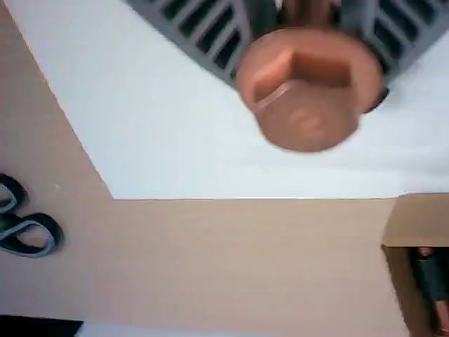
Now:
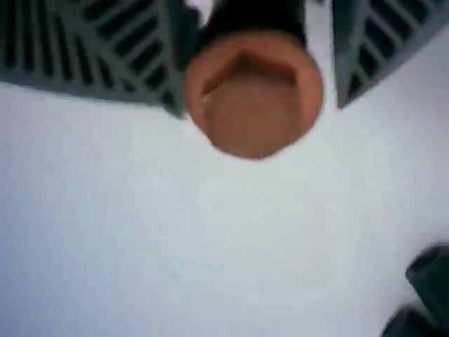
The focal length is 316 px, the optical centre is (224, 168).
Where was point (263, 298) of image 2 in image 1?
out of view
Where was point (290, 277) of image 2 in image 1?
out of view
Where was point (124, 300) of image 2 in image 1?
out of view
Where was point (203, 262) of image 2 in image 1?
out of view
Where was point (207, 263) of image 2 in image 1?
out of view
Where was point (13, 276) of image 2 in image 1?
out of view
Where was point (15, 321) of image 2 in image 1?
out of view
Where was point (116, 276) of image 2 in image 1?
out of view
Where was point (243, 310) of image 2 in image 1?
out of view
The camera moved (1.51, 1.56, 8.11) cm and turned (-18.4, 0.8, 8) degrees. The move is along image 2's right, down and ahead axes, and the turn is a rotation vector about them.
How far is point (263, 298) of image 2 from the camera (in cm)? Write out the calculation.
Match in image 1: out of view, so can't triangulate
Depth ~ 21.7 cm
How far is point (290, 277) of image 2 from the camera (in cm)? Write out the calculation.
Match in image 1: out of view, so can't triangulate
Depth ~ 22.7 cm
